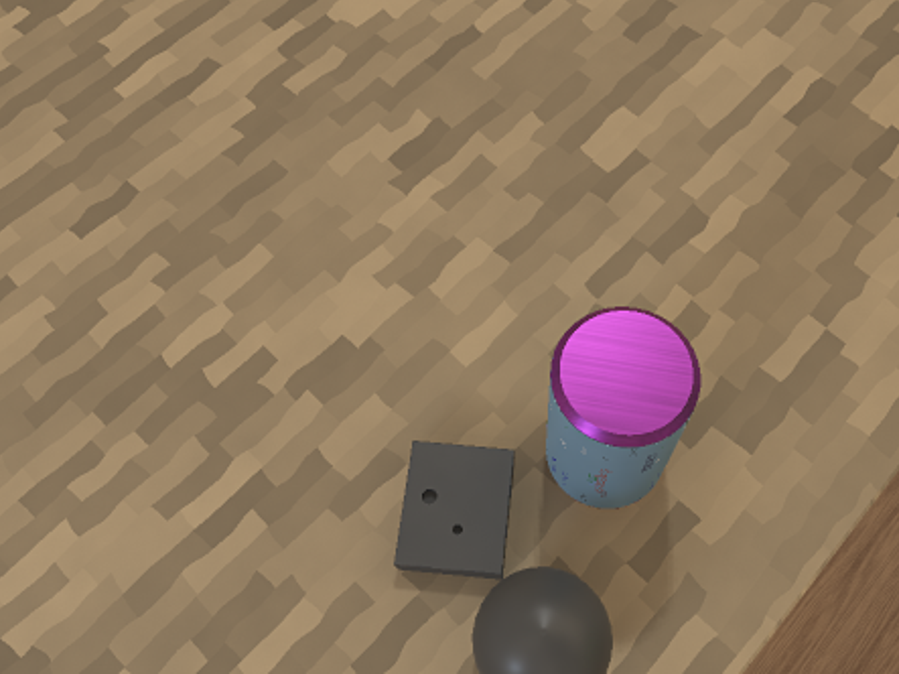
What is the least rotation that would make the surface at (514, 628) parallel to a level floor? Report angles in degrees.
24 degrees.

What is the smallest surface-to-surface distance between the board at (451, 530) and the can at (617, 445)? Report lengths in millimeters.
17 mm.

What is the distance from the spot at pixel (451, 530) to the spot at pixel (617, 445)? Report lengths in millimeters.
129 mm.

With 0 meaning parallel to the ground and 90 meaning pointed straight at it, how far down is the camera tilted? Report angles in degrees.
66 degrees.

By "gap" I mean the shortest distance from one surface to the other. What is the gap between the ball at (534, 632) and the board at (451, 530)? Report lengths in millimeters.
9 mm.

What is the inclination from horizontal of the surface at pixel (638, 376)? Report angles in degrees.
0 degrees.

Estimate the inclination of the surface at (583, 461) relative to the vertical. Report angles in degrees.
0 degrees.

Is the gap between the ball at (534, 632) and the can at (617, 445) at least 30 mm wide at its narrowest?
Yes.

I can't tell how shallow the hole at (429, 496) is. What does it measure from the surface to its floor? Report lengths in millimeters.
5 mm.

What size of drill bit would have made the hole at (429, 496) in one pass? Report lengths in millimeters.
8 mm.

